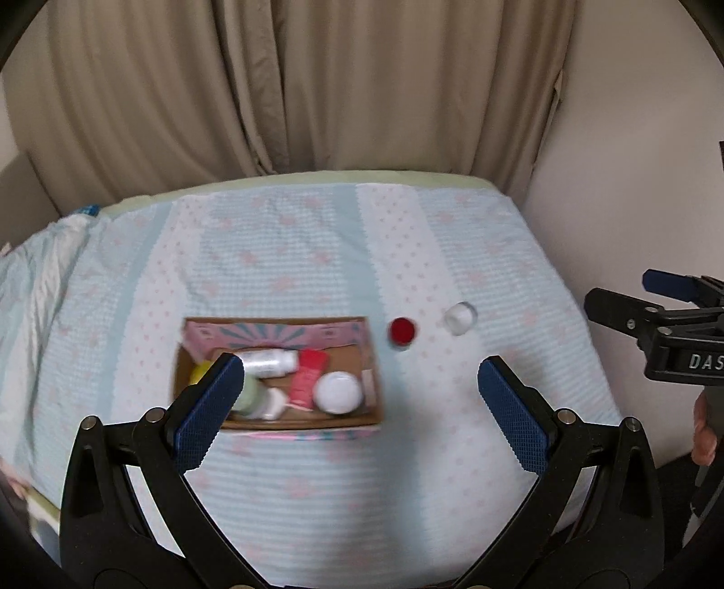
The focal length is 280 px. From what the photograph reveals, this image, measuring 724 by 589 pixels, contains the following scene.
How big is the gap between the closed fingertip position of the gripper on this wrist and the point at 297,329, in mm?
321

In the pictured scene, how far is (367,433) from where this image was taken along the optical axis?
400mm

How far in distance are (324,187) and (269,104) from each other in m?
0.336

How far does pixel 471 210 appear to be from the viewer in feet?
2.487

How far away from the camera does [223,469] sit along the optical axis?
1.097 ft

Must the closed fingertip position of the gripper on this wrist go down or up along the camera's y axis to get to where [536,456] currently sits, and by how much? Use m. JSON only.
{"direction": "down", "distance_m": 0.019}

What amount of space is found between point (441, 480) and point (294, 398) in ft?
0.901

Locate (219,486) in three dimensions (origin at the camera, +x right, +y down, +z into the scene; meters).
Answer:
(-0.230, 0.336, 0.312)

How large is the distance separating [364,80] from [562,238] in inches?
30.99

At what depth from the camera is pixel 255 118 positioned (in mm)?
688

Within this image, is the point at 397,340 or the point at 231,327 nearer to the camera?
the point at 231,327

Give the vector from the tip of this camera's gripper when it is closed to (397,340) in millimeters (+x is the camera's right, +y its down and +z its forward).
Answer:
(60, 73, 348)

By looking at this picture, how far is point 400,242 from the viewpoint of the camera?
662 millimetres

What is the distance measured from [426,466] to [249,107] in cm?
92.9

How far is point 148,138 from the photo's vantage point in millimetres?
617

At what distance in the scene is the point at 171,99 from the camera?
553 mm

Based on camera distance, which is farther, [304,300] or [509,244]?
[509,244]

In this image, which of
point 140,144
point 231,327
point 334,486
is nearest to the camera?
point 334,486

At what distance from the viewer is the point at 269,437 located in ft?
1.255

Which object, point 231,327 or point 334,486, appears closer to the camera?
point 334,486

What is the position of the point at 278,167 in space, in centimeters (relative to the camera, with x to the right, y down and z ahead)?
(-30.4, -39.9, 92.5)

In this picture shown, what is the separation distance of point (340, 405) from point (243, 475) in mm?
208

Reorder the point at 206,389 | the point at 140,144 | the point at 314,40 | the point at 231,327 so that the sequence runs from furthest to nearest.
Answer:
1. the point at 140,144
2. the point at 314,40
3. the point at 231,327
4. the point at 206,389

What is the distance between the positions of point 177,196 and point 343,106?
59.8cm

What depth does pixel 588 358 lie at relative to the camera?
1.584 feet

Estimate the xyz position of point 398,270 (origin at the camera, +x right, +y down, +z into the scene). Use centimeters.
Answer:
(8.0, -1.8, 61.4)

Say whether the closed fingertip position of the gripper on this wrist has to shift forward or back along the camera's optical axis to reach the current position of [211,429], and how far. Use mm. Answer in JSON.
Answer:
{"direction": "back", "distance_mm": 53}
